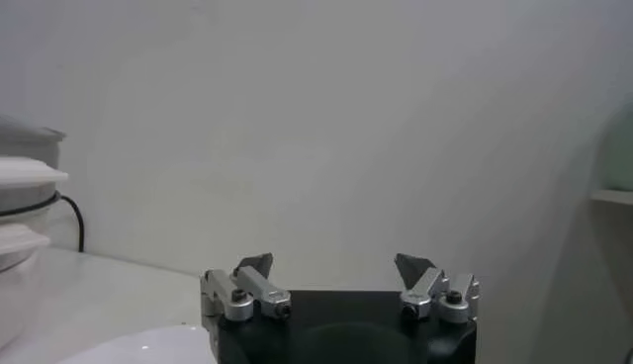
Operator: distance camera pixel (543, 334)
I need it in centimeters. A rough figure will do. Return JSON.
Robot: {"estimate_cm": 56}
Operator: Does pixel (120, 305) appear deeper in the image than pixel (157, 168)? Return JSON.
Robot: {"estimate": false}
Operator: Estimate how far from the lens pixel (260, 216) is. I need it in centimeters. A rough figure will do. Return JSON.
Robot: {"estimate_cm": 57}
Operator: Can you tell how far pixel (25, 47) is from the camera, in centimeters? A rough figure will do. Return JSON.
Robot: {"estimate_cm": 58}
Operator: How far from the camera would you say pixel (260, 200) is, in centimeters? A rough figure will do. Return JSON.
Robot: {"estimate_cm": 57}
